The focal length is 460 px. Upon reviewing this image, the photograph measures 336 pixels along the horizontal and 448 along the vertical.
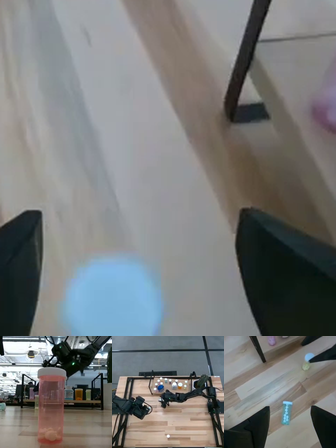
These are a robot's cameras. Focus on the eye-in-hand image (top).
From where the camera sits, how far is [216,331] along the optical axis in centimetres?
17.7

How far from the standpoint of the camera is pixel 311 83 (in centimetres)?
19.4

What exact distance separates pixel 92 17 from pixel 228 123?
11.4 centimetres

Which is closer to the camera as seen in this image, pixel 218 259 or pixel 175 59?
pixel 218 259

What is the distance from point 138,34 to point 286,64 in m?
0.108

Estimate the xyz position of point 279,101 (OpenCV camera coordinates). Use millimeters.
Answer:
(44, -27, 191)

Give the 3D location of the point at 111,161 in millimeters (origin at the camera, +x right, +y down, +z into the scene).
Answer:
(-28, -3, 217)

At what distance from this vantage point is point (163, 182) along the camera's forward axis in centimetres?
21.3

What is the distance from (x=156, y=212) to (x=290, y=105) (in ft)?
0.234

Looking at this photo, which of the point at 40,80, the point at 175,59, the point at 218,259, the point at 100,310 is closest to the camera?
the point at 100,310

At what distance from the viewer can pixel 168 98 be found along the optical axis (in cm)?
24.5

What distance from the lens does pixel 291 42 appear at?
207 mm

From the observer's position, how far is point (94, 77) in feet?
0.816

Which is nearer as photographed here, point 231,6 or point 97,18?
point 97,18

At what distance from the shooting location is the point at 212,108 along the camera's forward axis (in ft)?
0.802

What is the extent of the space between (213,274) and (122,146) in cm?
7.5

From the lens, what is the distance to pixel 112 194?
0.677ft

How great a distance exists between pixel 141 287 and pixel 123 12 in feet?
0.704

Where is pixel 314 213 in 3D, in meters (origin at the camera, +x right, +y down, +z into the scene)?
(0.064, 0.020, 0.213)

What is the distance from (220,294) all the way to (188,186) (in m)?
0.051

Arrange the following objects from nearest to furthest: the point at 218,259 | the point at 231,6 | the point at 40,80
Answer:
the point at 218,259 < the point at 40,80 < the point at 231,6

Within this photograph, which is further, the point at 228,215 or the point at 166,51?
the point at 166,51

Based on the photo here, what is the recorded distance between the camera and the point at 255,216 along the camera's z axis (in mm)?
104
